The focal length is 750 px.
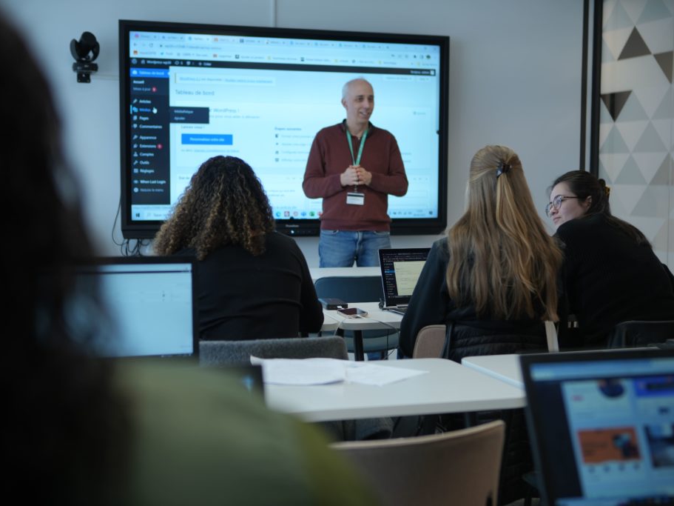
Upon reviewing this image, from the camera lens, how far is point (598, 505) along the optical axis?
1.10 metres

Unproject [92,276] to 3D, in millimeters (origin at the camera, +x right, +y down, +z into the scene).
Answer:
(-153, 15, 470)

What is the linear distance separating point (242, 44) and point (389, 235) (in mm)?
1870

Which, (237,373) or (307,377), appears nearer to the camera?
(237,373)

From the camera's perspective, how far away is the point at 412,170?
6.23 m

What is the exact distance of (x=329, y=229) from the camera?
5.63 m

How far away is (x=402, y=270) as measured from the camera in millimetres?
3740

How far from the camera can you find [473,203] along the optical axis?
282cm

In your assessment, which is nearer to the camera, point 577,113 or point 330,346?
point 330,346

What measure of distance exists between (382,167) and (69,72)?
2.47 metres

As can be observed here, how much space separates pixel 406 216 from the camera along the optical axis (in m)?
6.25

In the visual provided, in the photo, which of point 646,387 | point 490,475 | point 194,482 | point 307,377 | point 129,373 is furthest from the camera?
point 307,377

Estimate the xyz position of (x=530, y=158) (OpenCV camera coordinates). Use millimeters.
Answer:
(1745, -856, 6751)

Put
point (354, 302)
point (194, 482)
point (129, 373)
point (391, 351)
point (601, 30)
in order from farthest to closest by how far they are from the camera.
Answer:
point (601, 30) → point (391, 351) → point (354, 302) → point (129, 373) → point (194, 482)

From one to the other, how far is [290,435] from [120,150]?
540 cm

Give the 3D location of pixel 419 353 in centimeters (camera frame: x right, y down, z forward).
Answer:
(32, 39, 291)

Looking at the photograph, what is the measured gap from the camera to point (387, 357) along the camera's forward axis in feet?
15.0

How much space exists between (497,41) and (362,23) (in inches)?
49.3

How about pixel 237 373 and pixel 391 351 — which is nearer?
pixel 237 373

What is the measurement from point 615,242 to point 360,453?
2.18 meters

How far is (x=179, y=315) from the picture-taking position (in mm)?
2081

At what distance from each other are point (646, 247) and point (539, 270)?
0.78 metres

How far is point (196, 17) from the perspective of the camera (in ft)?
19.1
